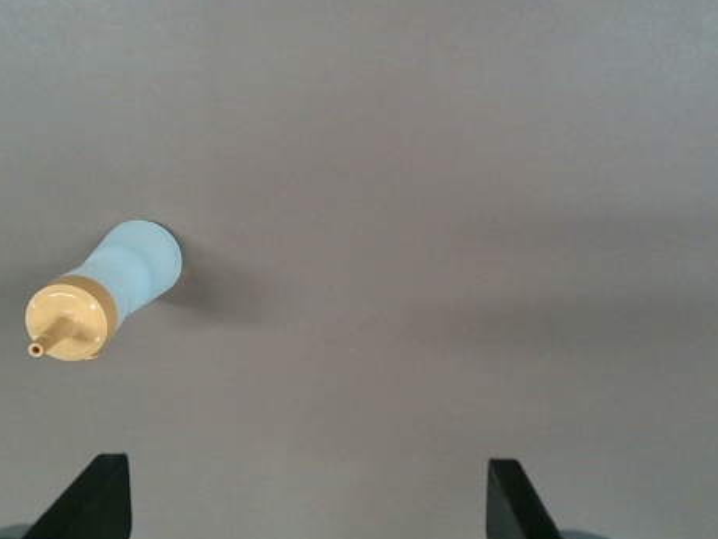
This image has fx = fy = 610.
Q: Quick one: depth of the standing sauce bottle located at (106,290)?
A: ~400 mm
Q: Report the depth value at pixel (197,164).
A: ~516 mm
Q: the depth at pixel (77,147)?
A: ~511 mm
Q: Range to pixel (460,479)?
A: ~610 mm
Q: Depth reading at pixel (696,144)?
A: ~518 mm
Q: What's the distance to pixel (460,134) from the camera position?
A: ~513 mm
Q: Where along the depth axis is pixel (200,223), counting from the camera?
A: ~531 mm
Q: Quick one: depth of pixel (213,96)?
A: ~500 mm
